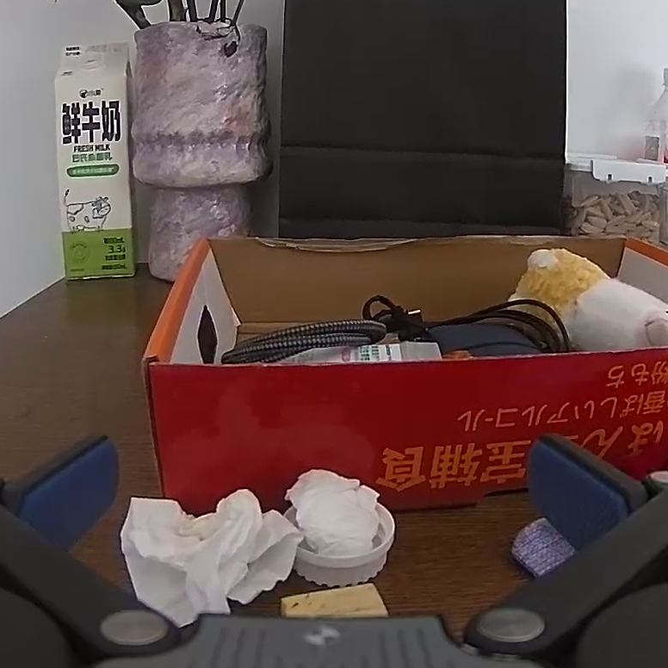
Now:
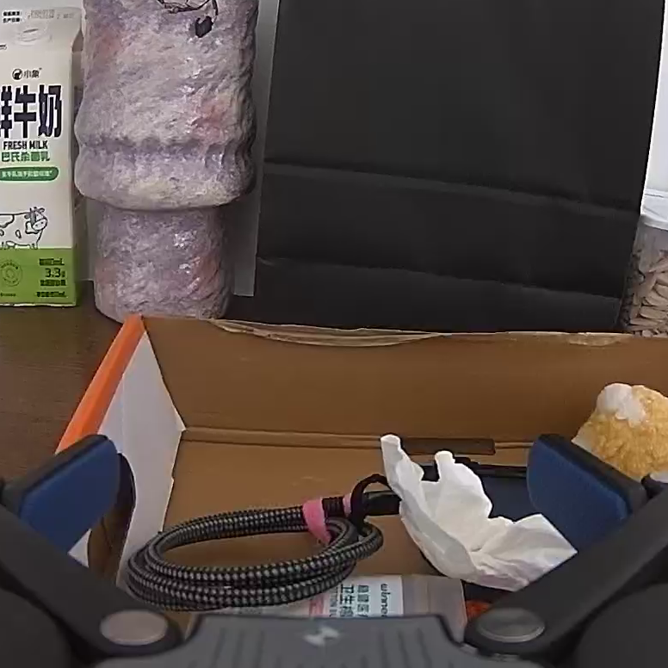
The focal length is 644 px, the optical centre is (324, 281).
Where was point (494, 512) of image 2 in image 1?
[461, 334]
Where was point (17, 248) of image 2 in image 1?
[86, 231]
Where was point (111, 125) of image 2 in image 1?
[164, 125]
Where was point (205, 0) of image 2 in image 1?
[230, 30]
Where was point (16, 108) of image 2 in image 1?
[84, 119]
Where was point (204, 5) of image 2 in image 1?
[230, 33]
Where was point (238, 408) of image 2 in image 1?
[278, 305]
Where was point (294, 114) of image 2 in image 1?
[300, 109]
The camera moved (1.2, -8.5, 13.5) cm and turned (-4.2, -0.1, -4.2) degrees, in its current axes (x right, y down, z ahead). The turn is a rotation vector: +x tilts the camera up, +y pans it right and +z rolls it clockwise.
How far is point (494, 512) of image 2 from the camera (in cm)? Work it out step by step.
Same point in image 1: (461, 334)
Lens distortion: too large to triangulate
Estimated depth: about 24.4 cm
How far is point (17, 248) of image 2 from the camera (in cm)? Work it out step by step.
Same point in image 1: (86, 231)
Lens distortion: too large to triangulate
Estimated depth: about 46.0 cm
